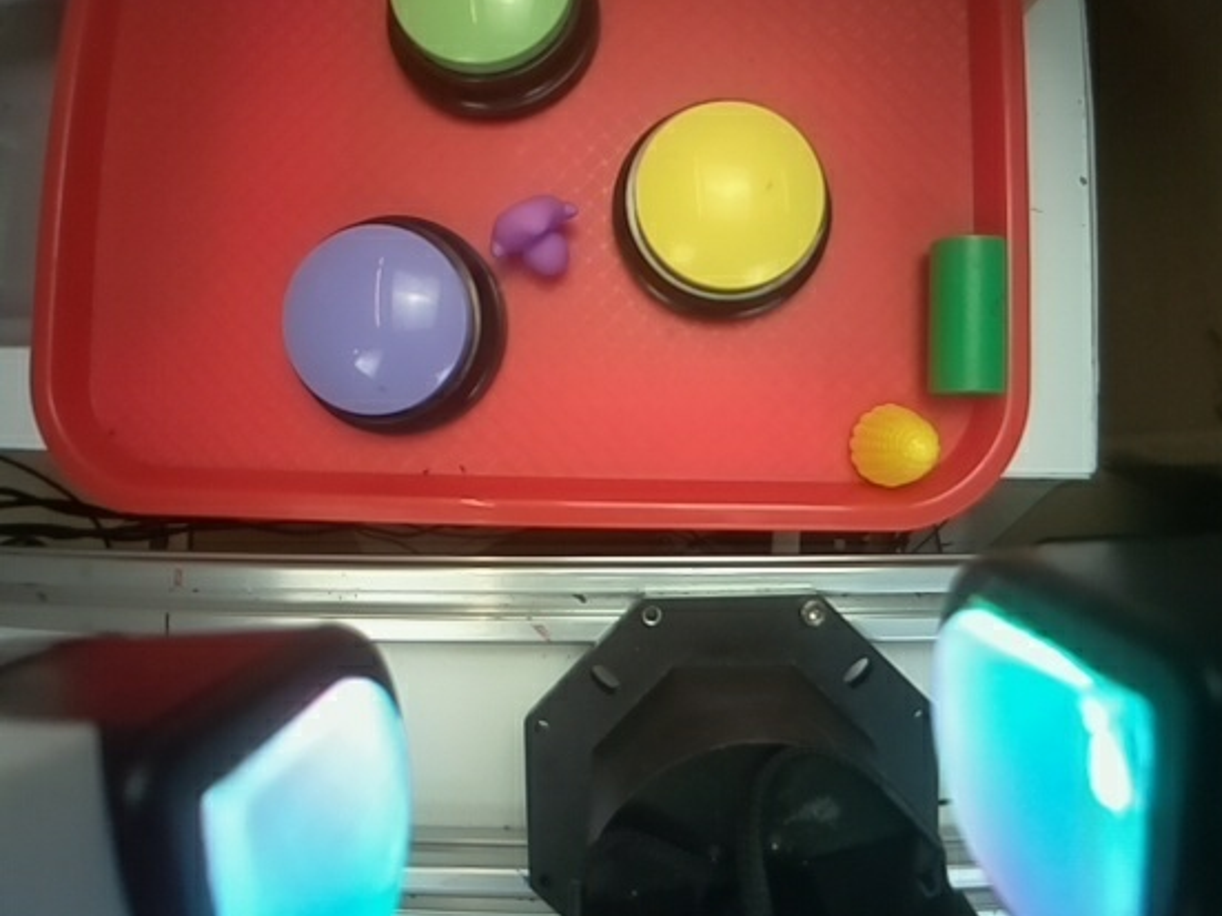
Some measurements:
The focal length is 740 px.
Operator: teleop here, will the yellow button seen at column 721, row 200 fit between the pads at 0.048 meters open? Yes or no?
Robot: no
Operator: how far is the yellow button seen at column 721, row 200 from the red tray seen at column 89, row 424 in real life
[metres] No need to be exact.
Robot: 0.27 meters
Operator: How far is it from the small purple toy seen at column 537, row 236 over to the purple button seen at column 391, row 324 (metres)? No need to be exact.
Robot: 0.06 meters
